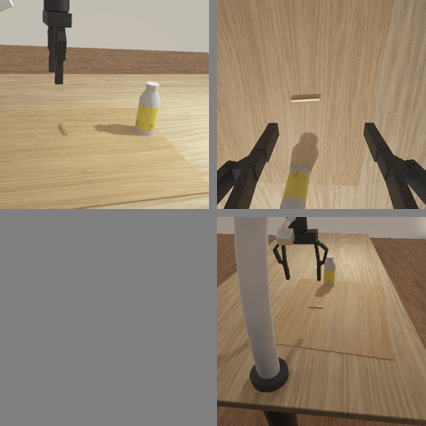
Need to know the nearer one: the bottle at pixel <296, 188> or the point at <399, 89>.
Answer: point at <399, 89>
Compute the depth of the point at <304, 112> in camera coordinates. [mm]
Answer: 306
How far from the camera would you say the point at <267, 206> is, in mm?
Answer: 464
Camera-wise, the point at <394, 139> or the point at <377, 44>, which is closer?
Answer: point at <377, 44>
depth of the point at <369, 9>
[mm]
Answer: 221
